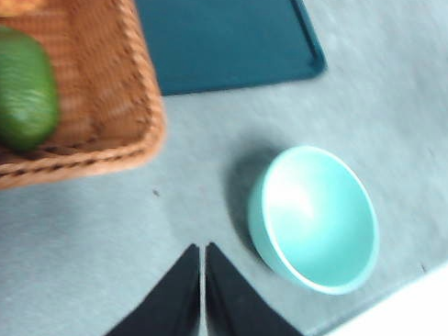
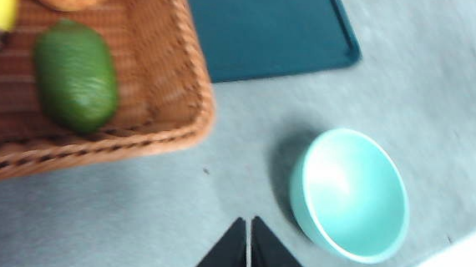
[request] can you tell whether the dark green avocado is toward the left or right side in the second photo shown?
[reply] left
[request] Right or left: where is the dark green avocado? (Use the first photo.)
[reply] left
